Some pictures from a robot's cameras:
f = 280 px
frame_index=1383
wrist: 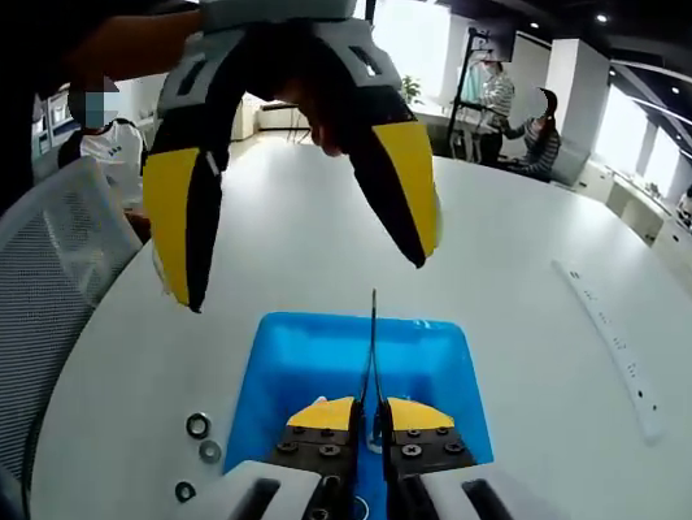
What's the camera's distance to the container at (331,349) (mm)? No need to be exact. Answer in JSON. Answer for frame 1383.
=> {"estimate_mm": 166}
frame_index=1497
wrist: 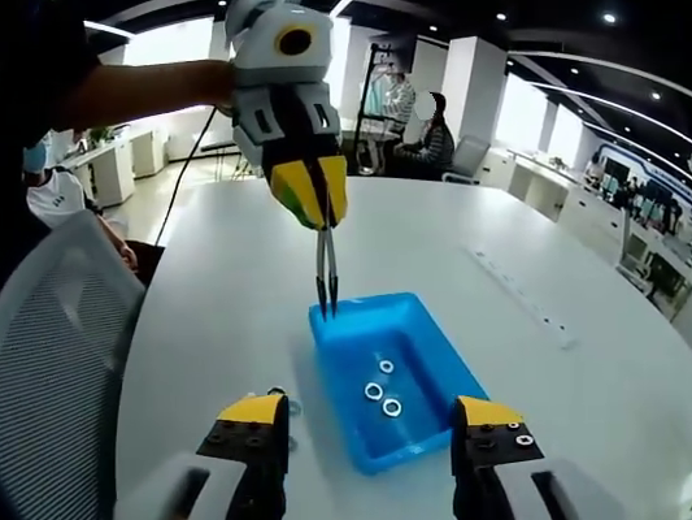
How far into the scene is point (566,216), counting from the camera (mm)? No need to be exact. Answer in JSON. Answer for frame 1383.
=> {"estimate_mm": 469}
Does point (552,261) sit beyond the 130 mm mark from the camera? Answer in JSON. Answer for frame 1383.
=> {"estimate": true}
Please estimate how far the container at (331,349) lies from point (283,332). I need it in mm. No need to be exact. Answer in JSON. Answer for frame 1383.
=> {"estimate_mm": 32}
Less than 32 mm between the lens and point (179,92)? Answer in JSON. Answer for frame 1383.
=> {"estimate": false}
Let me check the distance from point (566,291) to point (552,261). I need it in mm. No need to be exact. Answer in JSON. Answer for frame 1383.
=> {"estimate_mm": 65}
